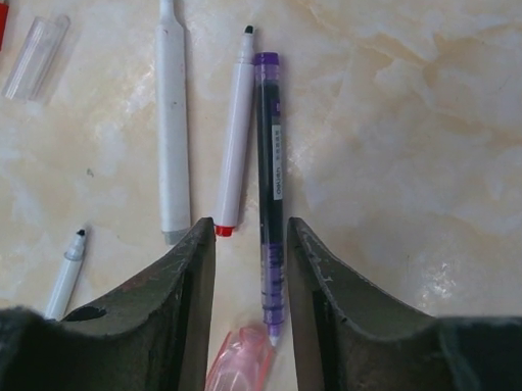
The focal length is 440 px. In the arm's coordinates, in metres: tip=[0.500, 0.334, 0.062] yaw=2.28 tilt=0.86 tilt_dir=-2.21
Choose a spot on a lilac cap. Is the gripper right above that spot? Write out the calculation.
Lilac cap: at (265, 58)
Spot straight below the gripper: (271, 211)
Gap right in the image ≈ -0.002 m
Gap up in the image ≈ 0.060 m
Image right, in the arm's axes = (cos(yaw), sin(yaw)) = (cos(2.28), sin(2.28)) = (-0.651, 0.759)
Image up, in the arm's axes = (-sin(yaw), cos(yaw)) = (-0.759, -0.651)
Move = gap right × image right + gap up × image up = -0.002 × (-0.651, 0.759) + 0.060 × (-0.759, -0.651) = (-0.044, -0.041) m
Goal = tip + move = (0.500, 0.334) + (-0.044, -0.041) = (0.456, 0.293) m
Distance to move = √((-0.044)² + (-0.041)²) = 0.060 m
Lined up (within 0.02 m)? 0.060 ≥ 0.02, so no
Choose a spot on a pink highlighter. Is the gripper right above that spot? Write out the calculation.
Pink highlighter: at (240, 367)
Spot straight below the gripper: (271, 211)
Gap right in the image ≈ -0.013 m
Gap up in the image ≈ -0.066 m
Image right, in the arm's axes = (cos(yaw), sin(yaw)) = (cos(2.28), sin(2.28)) = (-0.651, 0.759)
Image up, in the arm's axes = (-sin(yaw), cos(yaw)) = (-0.759, -0.651)
Move = gap right × image right + gap up × image up = -0.013 × (-0.651, 0.759) + (-0.066) × (-0.759, -0.651) = (0.059, 0.033) m
Goal = tip + move = (0.500, 0.334) + (0.059, 0.033) = (0.559, 0.367) m
Distance to move = √(0.059² + 0.033²) = 0.068 m
Lined up (within 0.02 m)? 0.068 ≥ 0.02, so no
